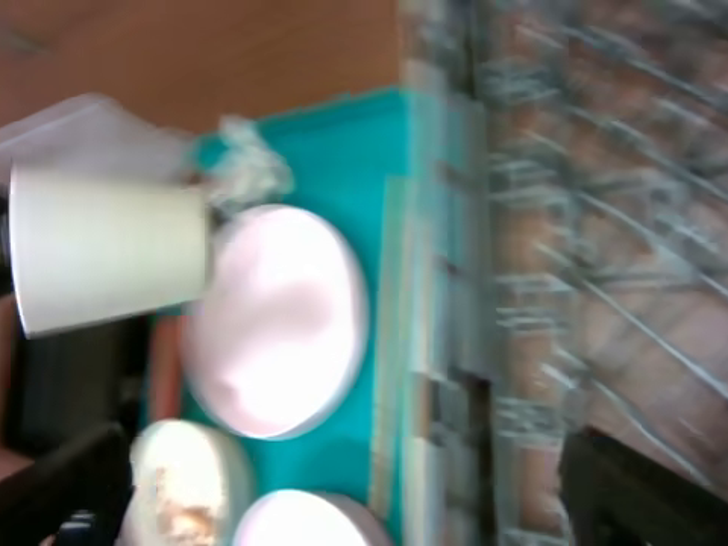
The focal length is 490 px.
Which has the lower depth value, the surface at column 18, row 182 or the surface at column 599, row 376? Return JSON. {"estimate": "surface at column 18, row 182"}
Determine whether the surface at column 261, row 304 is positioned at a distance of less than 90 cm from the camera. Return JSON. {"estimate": true}
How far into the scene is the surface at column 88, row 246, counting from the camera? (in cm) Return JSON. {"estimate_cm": 20.5}
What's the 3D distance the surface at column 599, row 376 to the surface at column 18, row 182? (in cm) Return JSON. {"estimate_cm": 29.7}
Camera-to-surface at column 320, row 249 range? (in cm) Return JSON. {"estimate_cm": 39.4}
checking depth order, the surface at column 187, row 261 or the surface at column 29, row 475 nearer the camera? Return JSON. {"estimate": "surface at column 29, row 475"}
